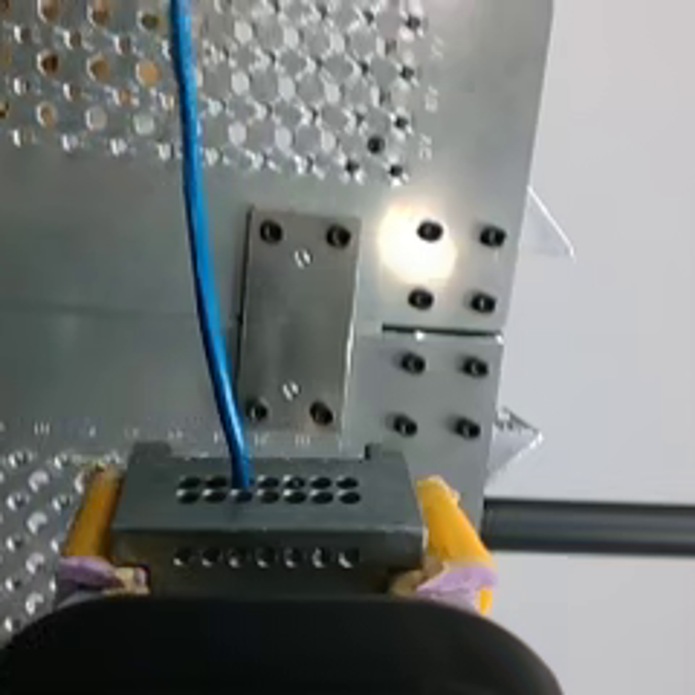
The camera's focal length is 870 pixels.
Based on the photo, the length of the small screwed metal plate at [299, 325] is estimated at 10 cm.
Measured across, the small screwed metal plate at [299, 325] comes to 5 cm.
